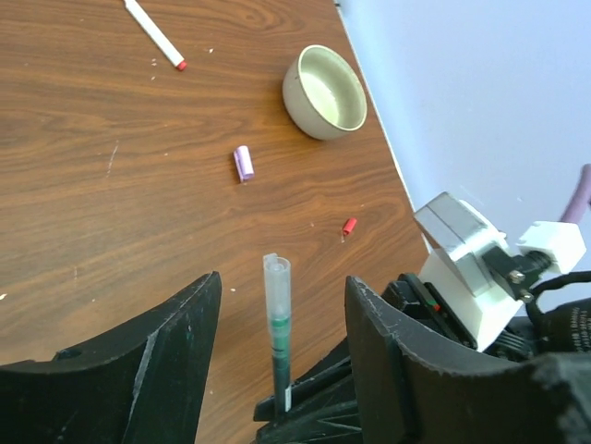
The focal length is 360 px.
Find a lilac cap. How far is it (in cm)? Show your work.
Position in the image: (241, 154)
Edge pixels: (239, 146), (248, 179)
Apparent size = √((248 − 239)² + (179 − 146)²) = 34 px
Actual size ≈ 4.4 cm
Depth = focal length × actual size ÷ apparent size = 360 × 4.4 ÷ 34 = 46.6 cm
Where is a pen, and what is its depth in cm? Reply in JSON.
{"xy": [280, 342], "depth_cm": 17.7}
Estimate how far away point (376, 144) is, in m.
0.70
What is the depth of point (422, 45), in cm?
70.2
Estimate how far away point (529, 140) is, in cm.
60.7
